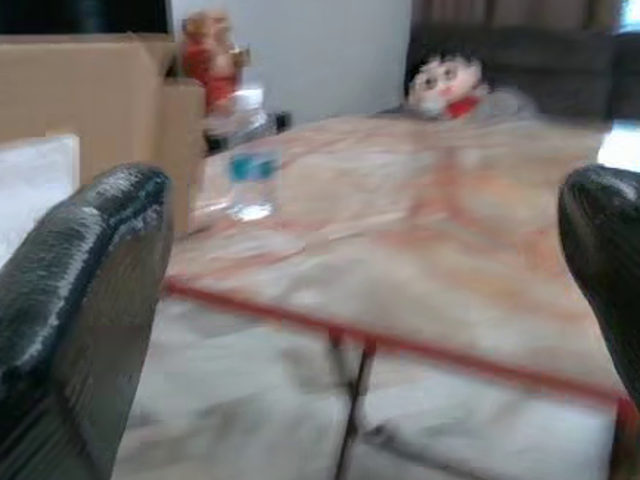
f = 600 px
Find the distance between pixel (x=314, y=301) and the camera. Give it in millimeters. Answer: approx. 452 millimeters
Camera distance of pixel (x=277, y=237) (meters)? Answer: approx. 0.571 meters
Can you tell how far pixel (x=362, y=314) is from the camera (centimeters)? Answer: approx. 43.3 centimeters
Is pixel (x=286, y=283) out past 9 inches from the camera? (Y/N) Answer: Y
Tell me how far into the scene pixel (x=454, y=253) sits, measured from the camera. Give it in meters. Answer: approx. 0.528 meters
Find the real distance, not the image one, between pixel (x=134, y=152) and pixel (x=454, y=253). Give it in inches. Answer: approx. 13.1 inches
